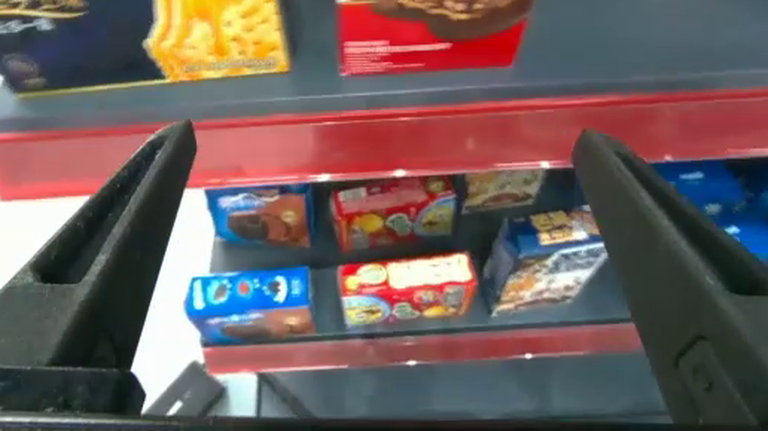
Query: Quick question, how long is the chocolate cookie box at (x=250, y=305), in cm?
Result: 13.2cm
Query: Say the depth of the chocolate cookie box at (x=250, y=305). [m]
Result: 0.525m
